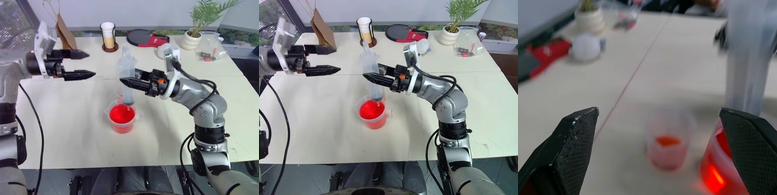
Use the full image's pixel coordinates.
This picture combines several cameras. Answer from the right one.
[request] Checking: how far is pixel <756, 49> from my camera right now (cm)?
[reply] 13.2 centimetres
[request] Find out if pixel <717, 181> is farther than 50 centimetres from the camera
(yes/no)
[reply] No
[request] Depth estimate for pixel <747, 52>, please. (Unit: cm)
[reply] 13.4 centimetres
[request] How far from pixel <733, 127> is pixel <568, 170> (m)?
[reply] 0.077 metres
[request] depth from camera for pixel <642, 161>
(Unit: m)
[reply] 0.289 metres
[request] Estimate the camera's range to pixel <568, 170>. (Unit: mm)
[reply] 62 millimetres
